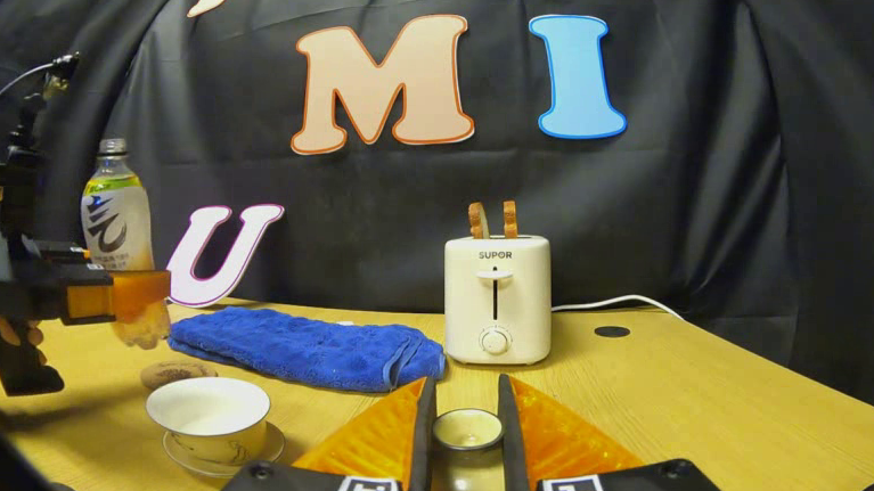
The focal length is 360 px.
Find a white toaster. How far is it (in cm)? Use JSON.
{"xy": [498, 267], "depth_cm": 40.6}
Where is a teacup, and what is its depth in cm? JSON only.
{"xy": [210, 411], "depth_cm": 17.5}
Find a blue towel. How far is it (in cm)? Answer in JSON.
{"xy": [351, 358], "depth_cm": 37.1}
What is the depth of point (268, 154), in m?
0.706
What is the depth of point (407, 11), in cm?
67.7
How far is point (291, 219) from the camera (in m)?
0.725
